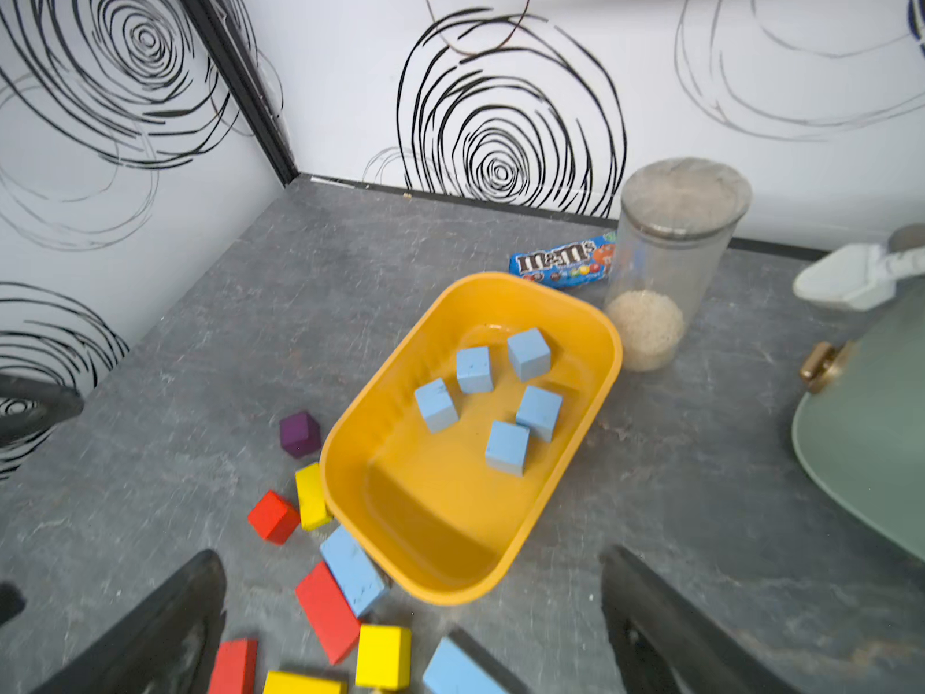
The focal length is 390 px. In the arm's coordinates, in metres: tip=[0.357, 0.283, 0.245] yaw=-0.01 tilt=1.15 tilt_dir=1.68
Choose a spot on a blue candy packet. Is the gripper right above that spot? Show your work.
Blue candy packet: at (574, 264)
Where the gripper would land: (498, 639)
Offset right in the picture ≈ 0.124 m
Offset up in the picture ≈ 0.306 m
Picture right, in the arm's axes = (cos(yaw), sin(yaw)) = (cos(-0.01), sin(-0.01)) = (1.000, -0.010)
Picture up, in the arm's axes = (-sin(yaw), cos(yaw)) = (0.010, 1.000)
Move = offset right * picture right + offset up * picture up = 0.124 * (1.000, -0.010) + 0.306 * (0.010, 1.000) = (0.127, 0.305) m
Goal = tip + move = (0.357, 0.283) + (0.127, 0.305) = (0.484, 0.588) m
Length of the move = sqrt(0.127^2 + 0.305^2) = 0.330 m
Lined up (within 0.02 m)? 0.330 >= 0.02, so no
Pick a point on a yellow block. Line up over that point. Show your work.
Yellow block: at (385, 642)
Where the gripper would land: (498, 639)
Offset right in the picture ≈ -0.072 m
Offset up in the picture ≈ -0.003 m
Picture right, in the arm's axes = (cos(yaw), sin(yaw)) = (cos(-0.01), sin(-0.01)) = (1.000, -0.010)
Picture up, in the arm's axes = (-sin(yaw), cos(yaw)) = (0.010, 1.000)
Move = offset right * picture right + offset up * picture up = -0.072 * (1.000, -0.010) + (-0.003) * (0.010, 1.000) = (-0.072, -0.002) m
Goal = tip + move = (0.357, 0.283) + (-0.072, -0.002) = (0.285, 0.281) m
Length of the move = sqrt((-0.072)^2 + (-0.002)^2) = 0.072 m
Lined up before the move (within 0.02 m)? 0.072 >= 0.02, so no
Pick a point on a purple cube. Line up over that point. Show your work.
Purple cube: at (301, 439)
Where the gripper would land: (498, 639)
Offset right in the picture ≈ -0.162 m
Offset up in the picture ≈ 0.143 m
Picture right, in the arm's axes = (cos(yaw), sin(yaw)) = (cos(-0.01), sin(-0.01)) = (1.000, -0.010)
Picture up, in the arm's axes = (-sin(yaw), cos(yaw)) = (0.010, 1.000)
Move = offset right * picture right + offset up * picture up = -0.162 * (1.000, -0.010) + 0.143 * (0.010, 1.000) = (-0.161, 0.145) m
Goal = tip + move = (0.357, 0.283) + (-0.161, 0.145) = (0.196, 0.428) m
Length of the move = sqrt((-0.161)^2 + 0.145^2) = 0.217 m
Lined up before the move (within 0.02 m)? 0.217 >= 0.02, so no
